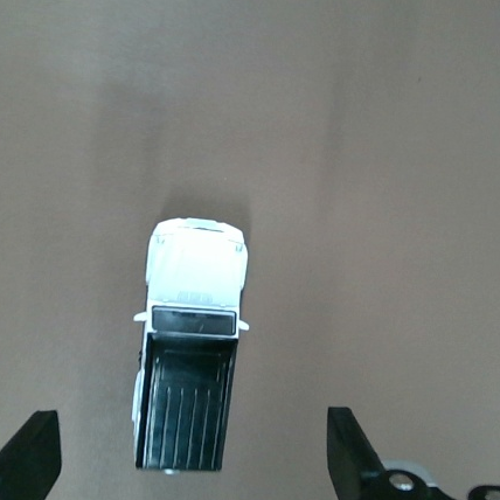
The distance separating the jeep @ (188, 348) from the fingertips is 55 millimeters.
